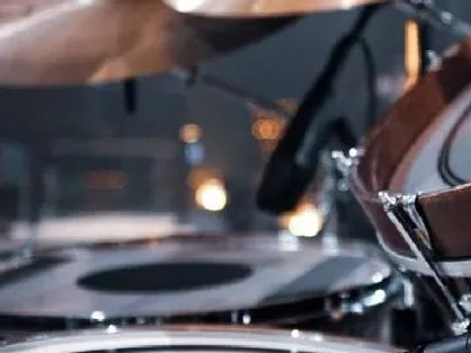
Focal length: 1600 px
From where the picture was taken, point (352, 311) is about 1.39 meters away.
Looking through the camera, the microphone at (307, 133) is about 1.62 meters away.
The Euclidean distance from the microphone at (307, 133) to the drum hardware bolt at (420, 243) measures 0.58 meters.
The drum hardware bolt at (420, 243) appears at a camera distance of 1.05 meters.
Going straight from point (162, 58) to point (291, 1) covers 0.30 meters.
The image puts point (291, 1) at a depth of 1.36 meters.
